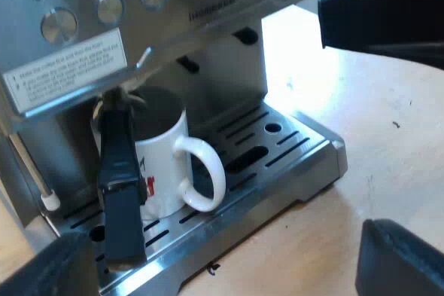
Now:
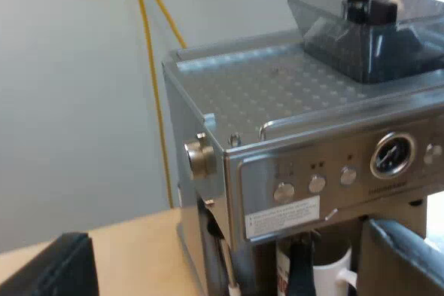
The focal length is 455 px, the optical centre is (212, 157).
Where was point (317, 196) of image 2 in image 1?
[116, 30]
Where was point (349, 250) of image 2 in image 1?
[183, 112]
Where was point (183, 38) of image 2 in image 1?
out of view
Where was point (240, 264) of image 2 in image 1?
[52, 165]
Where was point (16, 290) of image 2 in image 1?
on the gripper
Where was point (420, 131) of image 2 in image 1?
out of view
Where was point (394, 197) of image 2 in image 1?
[223, 23]
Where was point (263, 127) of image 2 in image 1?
out of view
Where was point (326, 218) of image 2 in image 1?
[137, 64]
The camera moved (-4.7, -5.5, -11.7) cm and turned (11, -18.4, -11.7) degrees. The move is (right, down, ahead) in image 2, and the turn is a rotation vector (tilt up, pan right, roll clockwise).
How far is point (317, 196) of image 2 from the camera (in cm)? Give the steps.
In image 1: (116, 30)
Lens distortion: small
Without the rotation = (116, 30) rotated by (-11, 18.4, 11.7) degrees = (282, 120)
Shift in y = 120 − 196 = -76 px
Pixels from centre = 120 − 157 = -37 px
Depth = (focal length × move down − pixels from centre × move ahead) / shift = (455 × (-5.5) − (-37) × (-11.7)) / (-76) = (-2502.5 − 432.9) / (-76) = -2935.4 / (-76) = 38.6 cm
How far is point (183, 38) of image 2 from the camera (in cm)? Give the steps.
In image 1: out of view, so can't triangulate
Estimated depth ≈ 115.2 cm
